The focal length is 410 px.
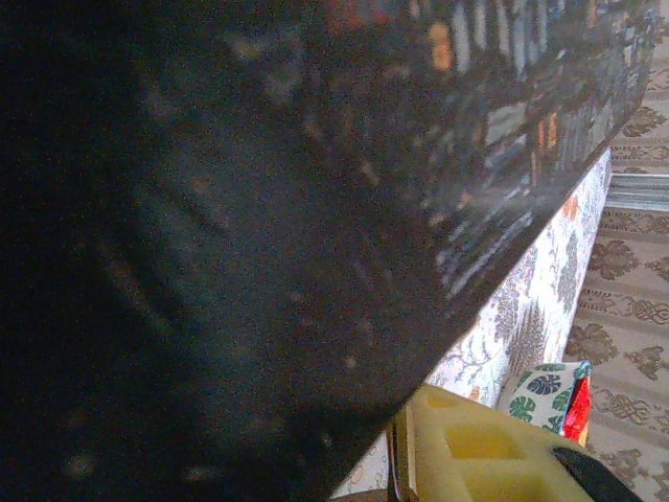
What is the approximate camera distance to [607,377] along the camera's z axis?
57.1 centimetres

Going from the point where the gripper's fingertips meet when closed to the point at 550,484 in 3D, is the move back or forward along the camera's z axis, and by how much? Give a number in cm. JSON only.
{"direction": "back", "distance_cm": 3.9}

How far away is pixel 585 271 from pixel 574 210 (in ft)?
0.545

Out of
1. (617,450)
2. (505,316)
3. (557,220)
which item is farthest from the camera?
(617,450)

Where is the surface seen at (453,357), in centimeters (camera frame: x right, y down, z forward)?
(7.4, 6.8, 26.3)

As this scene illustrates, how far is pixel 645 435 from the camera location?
0.522 meters

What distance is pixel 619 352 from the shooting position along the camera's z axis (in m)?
0.576

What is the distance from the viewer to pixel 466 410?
0.075 m

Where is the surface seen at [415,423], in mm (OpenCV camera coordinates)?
(14, 30, 71)

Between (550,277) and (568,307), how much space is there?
0.137 meters

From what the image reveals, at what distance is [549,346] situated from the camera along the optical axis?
1.585 ft

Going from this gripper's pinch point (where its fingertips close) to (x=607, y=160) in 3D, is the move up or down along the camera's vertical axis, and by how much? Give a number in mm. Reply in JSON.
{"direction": "up", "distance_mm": 166}

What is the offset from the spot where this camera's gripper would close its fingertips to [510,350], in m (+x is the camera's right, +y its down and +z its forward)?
(0.153, 0.054, 0.269)

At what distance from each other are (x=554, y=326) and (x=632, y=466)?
0.219m

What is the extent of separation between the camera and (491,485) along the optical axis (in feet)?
0.198

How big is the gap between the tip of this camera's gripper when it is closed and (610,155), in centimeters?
69.1

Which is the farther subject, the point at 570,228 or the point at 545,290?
the point at 570,228

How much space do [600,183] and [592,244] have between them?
9.0 centimetres

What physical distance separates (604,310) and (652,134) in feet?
0.842

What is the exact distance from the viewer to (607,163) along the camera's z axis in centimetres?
58.7

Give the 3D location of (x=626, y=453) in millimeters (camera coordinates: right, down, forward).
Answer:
(375, 262, 523)

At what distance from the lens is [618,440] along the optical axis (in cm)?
53.4

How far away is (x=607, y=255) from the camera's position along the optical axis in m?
0.641

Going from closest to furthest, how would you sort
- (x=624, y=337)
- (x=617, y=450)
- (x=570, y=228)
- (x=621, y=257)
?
(x=570, y=228) < (x=617, y=450) < (x=624, y=337) < (x=621, y=257)

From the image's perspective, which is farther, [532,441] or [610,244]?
[610,244]

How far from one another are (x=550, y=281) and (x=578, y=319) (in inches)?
9.76

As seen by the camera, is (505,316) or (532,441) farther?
(505,316)
